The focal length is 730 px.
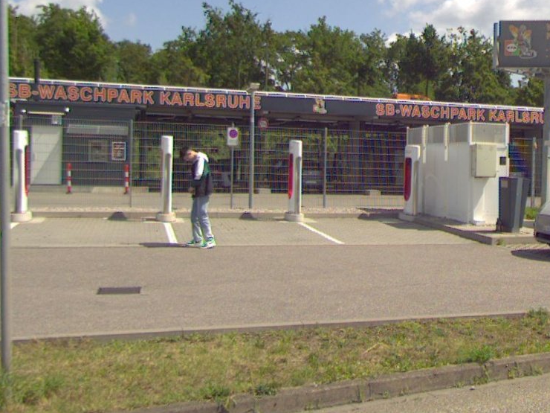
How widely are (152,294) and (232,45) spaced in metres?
57.9

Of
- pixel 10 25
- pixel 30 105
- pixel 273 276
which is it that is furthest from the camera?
pixel 10 25

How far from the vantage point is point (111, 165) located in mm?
29722

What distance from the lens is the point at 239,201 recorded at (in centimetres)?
2273

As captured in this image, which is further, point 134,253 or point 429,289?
point 134,253

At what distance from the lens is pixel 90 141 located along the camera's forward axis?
29.7 metres

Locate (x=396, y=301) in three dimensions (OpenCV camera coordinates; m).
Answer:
(1.33, 1.00, 7.92)

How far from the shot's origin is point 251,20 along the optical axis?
207 feet

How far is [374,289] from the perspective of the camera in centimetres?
866

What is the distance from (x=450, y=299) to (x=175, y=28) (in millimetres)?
70243

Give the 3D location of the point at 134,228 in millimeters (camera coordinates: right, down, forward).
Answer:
(-2630, 386, 14722)

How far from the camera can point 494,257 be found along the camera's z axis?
11.2 meters

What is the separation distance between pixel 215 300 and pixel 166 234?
5.85m

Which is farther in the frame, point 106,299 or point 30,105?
point 30,105

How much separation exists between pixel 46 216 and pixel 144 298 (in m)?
9.06

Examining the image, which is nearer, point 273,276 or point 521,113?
point 273,276

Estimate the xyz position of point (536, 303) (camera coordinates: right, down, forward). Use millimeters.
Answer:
(2530, 908, 6810)

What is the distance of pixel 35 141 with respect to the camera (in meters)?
29.2

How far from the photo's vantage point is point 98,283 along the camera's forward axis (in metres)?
9.53

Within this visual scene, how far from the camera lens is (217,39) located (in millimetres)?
63913

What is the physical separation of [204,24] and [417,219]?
60377 millimetres

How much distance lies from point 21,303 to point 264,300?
2.47 metres

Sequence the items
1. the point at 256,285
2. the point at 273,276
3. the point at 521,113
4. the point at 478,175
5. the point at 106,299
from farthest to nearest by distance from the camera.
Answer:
the point at 521,113
the point at 478,175
the point at 273,276
the point at 256,285
the point at 106,299
